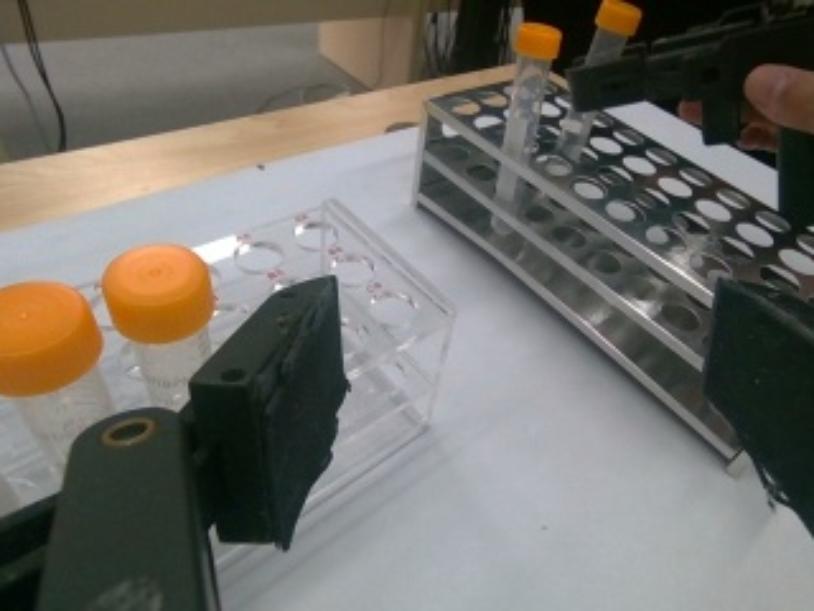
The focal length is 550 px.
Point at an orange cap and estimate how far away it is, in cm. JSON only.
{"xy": [29, 337], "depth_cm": 9.9}
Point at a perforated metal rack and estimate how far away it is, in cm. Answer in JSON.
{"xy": [634, 225], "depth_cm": 25.3}
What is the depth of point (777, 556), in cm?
22.7
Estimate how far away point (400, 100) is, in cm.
51.9
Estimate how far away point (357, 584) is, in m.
0.19
